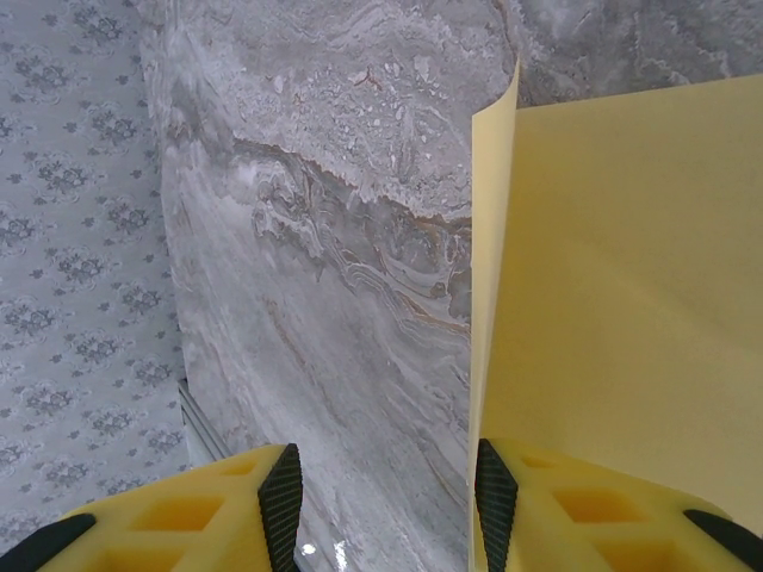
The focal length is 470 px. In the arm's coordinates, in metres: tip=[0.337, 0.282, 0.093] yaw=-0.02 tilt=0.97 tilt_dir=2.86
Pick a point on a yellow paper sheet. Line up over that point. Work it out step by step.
Yellow paper sheet: at (626, 368)
Spot straight below the gripper: (603, 367)
Offset right in the image ≈ 0.007 m
Offset up in the image ≈ 0.002 m
Image right, in the arm's axes = (cos(yaw), sin(yaw)) = (cos(-0.02), sin(-0.02)) = (1.000, -0.020)
Image up, in the arm's axes = (-sin(yaw), cos(yaw)) = (0.020, 1.000)
Move = offset right × image right + offset up × image up = 0.007 × (1.000, -0.020) + 0.002 × (0.020, 1.000) = (0.007, 0.002) m
Goal = tip + move = (0.337, 0.282) + (0.007, 0.002) = (0.344, 0.284) m
Distance to move = √(0.007² + 0.002²) = 0.007 m
Lined up already (within 0.02 m)? 0.007 < 0.02, so yes
